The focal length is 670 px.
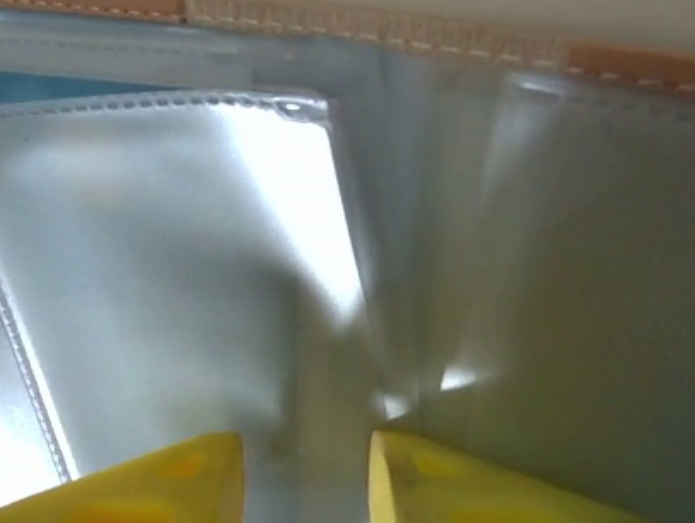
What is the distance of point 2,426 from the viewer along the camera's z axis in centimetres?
12.7

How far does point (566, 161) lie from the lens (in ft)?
0.214

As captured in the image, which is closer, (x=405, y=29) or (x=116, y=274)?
(x=405, y=29)

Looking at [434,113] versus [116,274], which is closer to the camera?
[434,113]

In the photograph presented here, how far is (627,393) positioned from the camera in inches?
2.88

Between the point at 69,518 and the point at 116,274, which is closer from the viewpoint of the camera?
the point at 69,518

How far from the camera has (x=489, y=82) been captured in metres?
0.065

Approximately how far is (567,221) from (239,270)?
1.49 inches

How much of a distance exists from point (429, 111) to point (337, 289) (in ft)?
0.075

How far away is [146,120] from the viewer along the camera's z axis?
0.249 feet

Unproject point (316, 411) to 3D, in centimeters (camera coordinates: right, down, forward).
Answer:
(-0.4, 1.9, 8.8)

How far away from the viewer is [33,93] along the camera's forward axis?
0.083 m

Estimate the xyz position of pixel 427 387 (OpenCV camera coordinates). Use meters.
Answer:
(0.009, 0.015, 0.082)

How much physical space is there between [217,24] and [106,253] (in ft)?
0.115

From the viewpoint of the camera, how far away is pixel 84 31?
79mm

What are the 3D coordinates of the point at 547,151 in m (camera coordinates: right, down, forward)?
(0.019, -0.011, 0.066)

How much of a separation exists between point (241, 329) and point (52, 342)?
40 millimetres

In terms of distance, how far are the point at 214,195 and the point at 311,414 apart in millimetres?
32

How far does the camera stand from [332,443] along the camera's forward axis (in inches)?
3.56

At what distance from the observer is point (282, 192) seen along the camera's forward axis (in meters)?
0.074

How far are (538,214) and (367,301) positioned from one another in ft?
0.070
